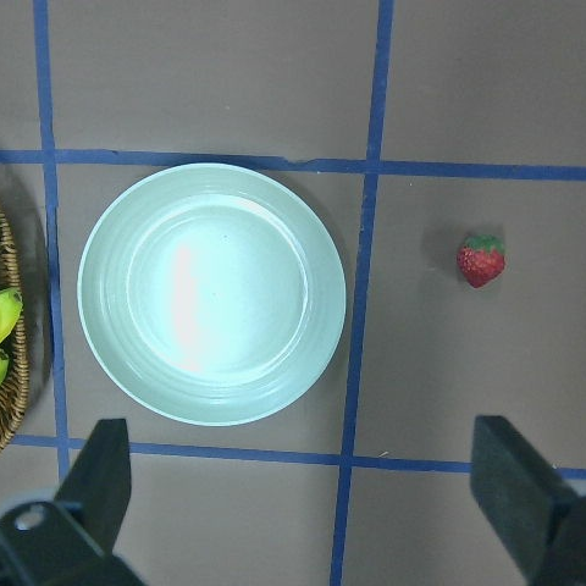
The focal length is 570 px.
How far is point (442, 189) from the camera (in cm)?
41.3
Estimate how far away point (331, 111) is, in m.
0.404
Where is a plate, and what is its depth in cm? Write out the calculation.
Location: (95, 307)
Endpoints: (77, 295), (344, 295)
Span in pixels = 344 - 77 = 267 px
Real span ~ 19.6 cm
Depth = focal length * real span / span in pixels = 570 * 19.6 / 267 = 41.8 cm
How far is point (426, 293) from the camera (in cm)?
43.2
